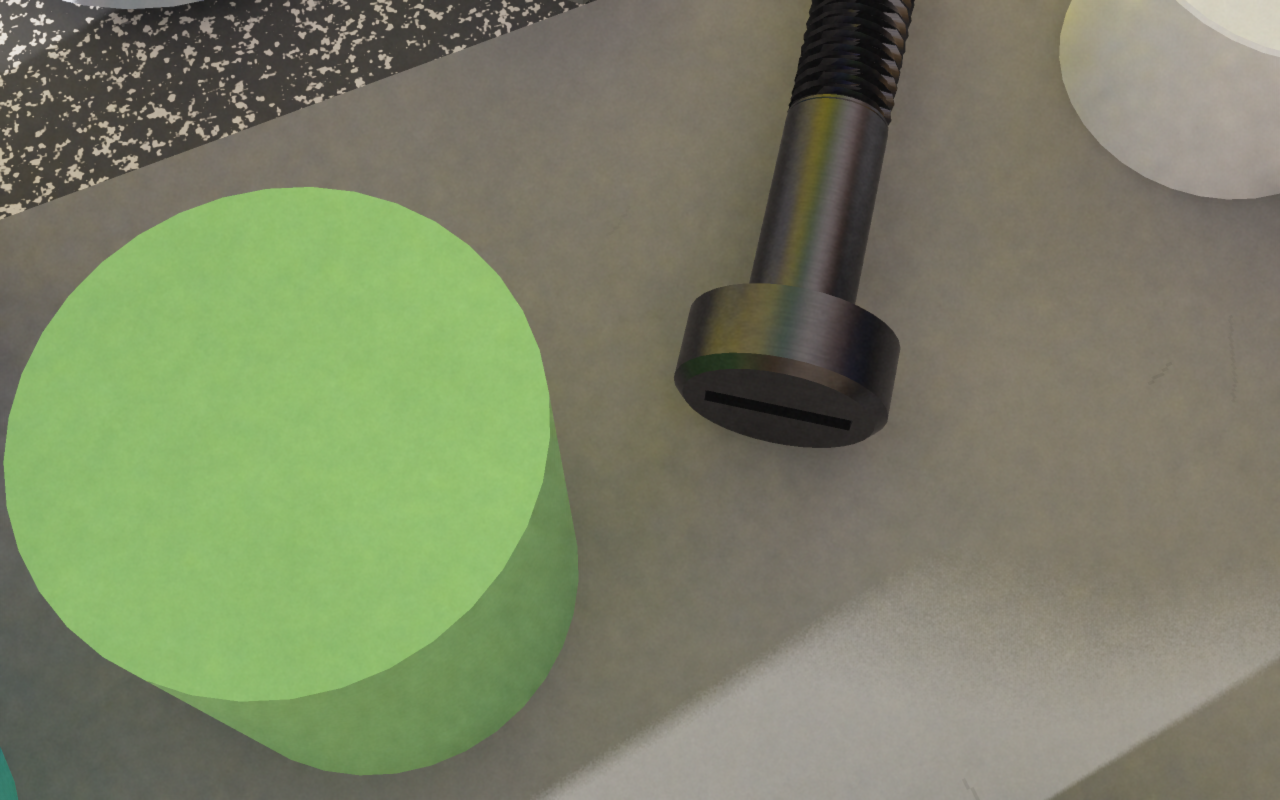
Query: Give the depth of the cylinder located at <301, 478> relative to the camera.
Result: 6 in
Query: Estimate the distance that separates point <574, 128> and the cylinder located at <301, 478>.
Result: 4 in
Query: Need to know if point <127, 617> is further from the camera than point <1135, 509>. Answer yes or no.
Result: No
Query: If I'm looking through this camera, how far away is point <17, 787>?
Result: 8 in
